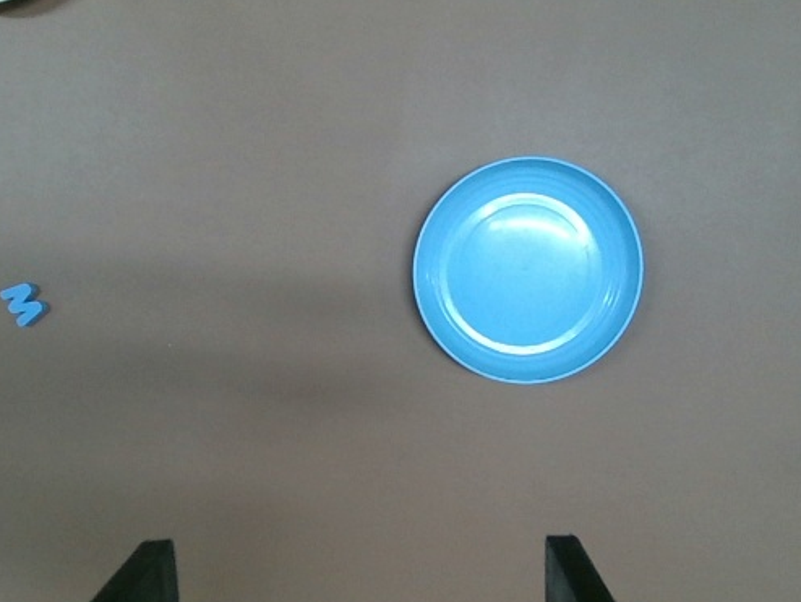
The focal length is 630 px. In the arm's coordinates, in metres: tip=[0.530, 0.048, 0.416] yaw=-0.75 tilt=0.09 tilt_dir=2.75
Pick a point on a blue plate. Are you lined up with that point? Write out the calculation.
Blue plate: pixel (527, 250)
Where the gripper would land: (425, 319)
Offset right in the image ≈ 0.090 m
Offset up in the image ≈ 0.059 m
Image right, in the arm's axes = (cos(yaw), sin(yaw)) = (cos(-0.75), sin(-0.75)) = (0.732, -0.682)
Image up, in the arm's axes = (-sin(yaw), cos(yaw)) = (0.682, 0.732)
Move = offset right · image right + offset up · image up = 0.090 · (0.732, -0.682) + 0.059 · (0.682, 0.732) = (0.106, -0.018) m
New position = tip + move = (0.530, 0.048) + (0.106, -0.018) = (0.636, 0.030) m
Length of the move = √(0.106² + (-0.018)²) = 0.108 m
Lined up (within 0.02 m)? 0.108 ≥ 0.02, so no
